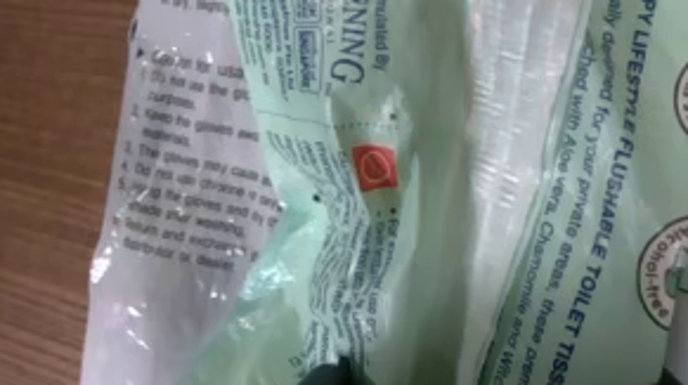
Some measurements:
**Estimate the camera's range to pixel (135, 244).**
Pixel (135, 244) sits about 15.5 cm away.

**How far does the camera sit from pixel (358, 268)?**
Estimated at 9.1 cm.

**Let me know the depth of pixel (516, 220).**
It's roughly 8.0 cm from the lens.

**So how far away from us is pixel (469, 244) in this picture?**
It's roughly 8.3 cm from the lens.

